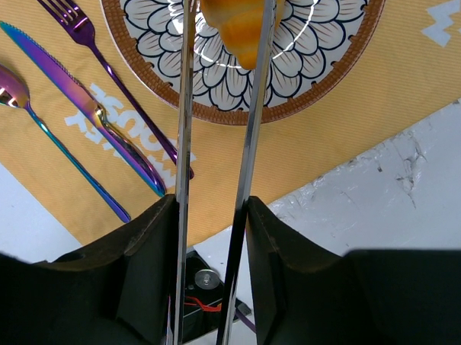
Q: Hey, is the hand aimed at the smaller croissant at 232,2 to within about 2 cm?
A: no
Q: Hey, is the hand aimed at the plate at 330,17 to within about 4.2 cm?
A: no
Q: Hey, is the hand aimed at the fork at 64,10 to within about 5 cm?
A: no
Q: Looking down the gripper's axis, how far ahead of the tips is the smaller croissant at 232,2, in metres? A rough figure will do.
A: 0.11 m
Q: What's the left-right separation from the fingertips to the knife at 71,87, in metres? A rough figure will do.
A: 0.14 m to the left
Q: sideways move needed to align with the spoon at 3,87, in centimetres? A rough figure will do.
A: 20 cm to the left
